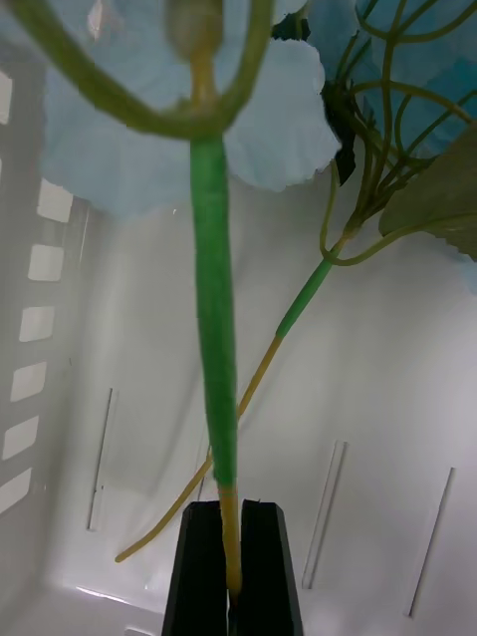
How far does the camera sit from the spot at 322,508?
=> approximately 17.7 cm
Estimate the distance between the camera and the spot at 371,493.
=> approximately 17.4 cm
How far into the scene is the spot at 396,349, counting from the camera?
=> approximately 16.9 cm
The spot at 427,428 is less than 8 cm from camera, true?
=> nope
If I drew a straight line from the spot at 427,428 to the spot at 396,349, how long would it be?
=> approximately 3.7 cm
